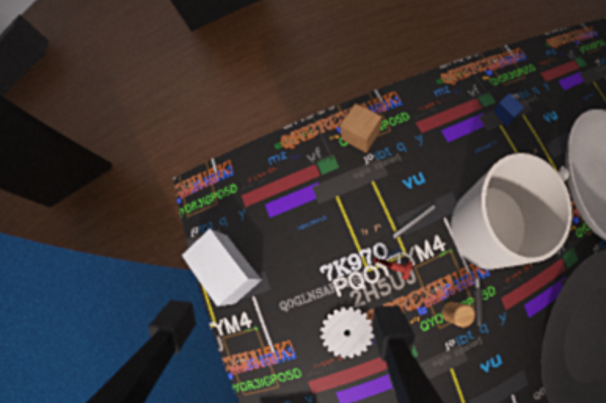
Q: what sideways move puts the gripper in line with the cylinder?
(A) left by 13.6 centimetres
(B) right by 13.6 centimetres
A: (B) right by 13.6 centimetres
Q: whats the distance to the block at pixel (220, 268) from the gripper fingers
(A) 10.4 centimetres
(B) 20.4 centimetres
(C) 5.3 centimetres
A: (B) 20.4 centimetres
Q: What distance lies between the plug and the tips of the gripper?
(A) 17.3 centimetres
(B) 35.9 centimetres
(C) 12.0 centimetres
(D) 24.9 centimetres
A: (D) 24.9 centimetres
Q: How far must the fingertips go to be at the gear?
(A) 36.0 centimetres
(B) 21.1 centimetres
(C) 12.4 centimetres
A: (B) 21.1 centimetres
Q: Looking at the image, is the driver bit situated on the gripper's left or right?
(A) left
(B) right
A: (B) right
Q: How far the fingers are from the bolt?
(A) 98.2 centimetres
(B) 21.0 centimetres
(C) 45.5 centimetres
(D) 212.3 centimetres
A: (B) 21.0 centimetres
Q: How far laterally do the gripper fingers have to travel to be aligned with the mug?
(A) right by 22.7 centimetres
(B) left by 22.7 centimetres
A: (A) right by 22.7 centimetres
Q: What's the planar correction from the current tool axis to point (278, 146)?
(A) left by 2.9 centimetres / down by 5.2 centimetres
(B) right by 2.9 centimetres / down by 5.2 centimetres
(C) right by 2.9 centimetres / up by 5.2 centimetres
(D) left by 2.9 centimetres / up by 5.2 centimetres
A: (D) left by 2.9 centimetres / up by 5.2 centimetres
